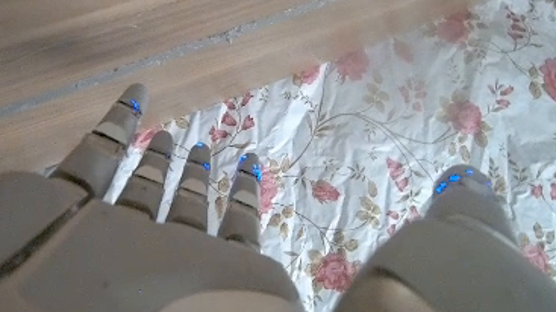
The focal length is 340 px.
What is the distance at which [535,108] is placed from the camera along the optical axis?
0.668m

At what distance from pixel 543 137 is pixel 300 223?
43.9cm

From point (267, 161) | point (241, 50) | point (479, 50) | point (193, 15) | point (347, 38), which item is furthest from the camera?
point (479, 50)

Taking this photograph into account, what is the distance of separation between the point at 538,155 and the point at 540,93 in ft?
0.342

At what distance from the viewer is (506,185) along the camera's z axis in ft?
2.090

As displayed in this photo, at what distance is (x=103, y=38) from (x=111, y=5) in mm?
32

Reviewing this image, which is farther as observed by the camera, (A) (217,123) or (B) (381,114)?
(B) (381,114)

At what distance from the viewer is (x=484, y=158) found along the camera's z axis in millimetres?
636

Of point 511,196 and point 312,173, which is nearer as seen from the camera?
point 312,173

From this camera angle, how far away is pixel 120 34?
0.192 meters

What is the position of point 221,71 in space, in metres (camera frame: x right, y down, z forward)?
(-0.064, -0.085, 0.364)

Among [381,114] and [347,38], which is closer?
[347,38]

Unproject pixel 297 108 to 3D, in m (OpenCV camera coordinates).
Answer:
(0.027, -0.074, 0.574)

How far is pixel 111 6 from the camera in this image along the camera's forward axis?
0.535 feet

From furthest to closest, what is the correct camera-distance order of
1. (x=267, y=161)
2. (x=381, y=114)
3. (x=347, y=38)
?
(x=381, y=114), (x=267, y=161), (x=347, y=38)

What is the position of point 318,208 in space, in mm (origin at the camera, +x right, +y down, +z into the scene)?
(60, 77, 568)

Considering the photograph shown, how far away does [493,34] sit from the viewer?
2.274ft

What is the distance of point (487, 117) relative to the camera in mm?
645

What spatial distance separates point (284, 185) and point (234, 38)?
12.10 inches

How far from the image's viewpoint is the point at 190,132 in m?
0.512

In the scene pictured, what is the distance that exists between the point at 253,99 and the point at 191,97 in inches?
5.90

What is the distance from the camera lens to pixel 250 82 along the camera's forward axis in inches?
18.85

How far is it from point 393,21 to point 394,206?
26.6cm
